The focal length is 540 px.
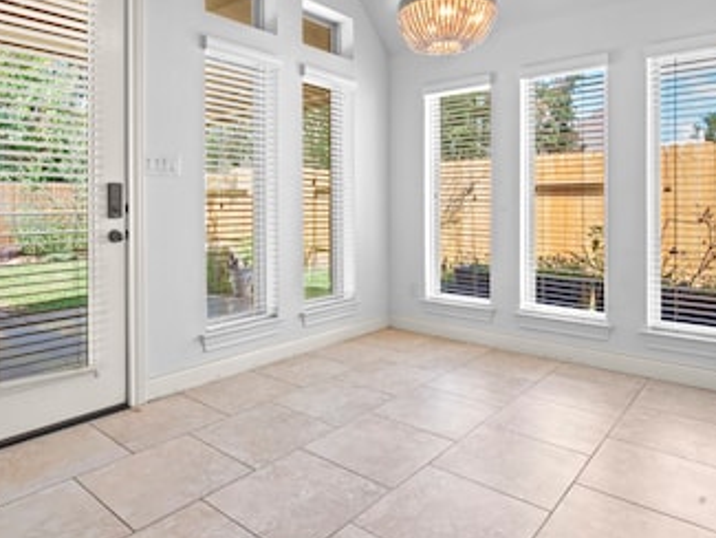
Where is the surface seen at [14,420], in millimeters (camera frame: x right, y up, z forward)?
(-1625, -683, 2627)

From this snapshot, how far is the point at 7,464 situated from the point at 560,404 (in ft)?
9.11

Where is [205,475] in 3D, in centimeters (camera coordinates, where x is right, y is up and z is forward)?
(-64, -83, 238)

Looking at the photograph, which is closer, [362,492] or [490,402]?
[362,492]

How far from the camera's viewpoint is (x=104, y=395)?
296 cm

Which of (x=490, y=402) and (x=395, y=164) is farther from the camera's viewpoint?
(x=395, y=164)

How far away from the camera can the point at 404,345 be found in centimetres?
443

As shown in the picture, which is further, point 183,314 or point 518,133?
point 518,133

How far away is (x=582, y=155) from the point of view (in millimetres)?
3834

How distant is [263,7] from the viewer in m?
3.61

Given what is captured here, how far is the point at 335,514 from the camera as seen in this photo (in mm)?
2121

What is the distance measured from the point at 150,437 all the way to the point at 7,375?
724 mm

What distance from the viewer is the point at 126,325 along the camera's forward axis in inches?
118

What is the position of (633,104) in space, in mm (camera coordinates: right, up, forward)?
(1836, 1120, 3519)

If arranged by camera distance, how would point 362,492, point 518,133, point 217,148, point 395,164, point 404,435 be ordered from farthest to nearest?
point 395,164 > point 518,133 > point 217,148 > point 404,435 > point 362,492

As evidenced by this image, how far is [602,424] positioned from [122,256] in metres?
2.69

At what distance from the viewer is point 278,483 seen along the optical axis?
91.4 inches

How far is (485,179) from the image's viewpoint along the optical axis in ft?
14.1

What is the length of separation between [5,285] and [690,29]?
4.12 meters

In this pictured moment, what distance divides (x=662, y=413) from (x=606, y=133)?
179 centimetres

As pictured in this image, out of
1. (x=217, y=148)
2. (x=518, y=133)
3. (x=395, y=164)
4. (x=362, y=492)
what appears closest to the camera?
(x=362, y=492)

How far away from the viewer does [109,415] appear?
2.98m

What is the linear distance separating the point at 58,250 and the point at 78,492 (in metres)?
1.12
